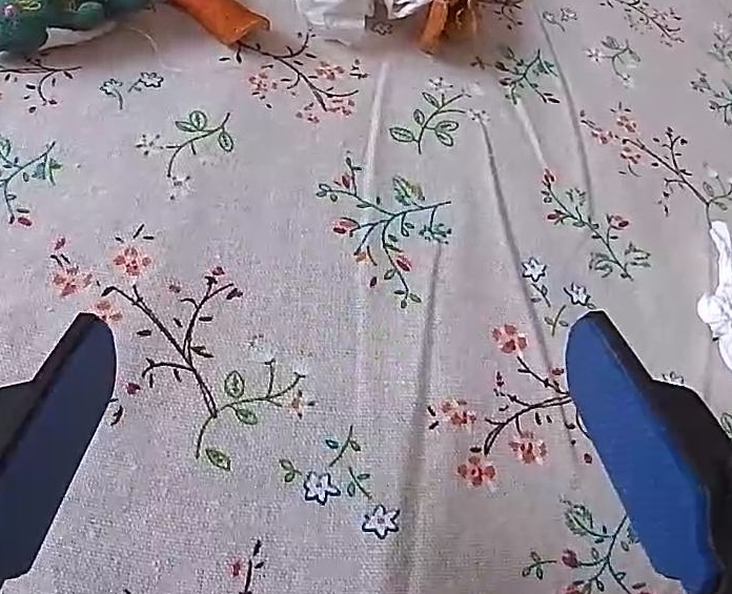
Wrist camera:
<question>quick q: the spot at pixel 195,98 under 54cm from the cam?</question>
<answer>Yes.</answer>
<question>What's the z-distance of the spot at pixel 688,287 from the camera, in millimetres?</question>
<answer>Maybe 227mm.</answer>
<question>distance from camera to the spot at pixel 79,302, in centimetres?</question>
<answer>17.2cm from the camera.</answer>
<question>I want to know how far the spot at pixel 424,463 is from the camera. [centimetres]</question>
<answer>17.4cm from the camera.</answer>
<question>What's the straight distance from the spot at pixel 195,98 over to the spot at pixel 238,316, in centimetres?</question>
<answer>About 8.8cm, straight-line.</answer>
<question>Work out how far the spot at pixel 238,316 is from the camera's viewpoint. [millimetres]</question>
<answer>Looks like 184mm.</answer>
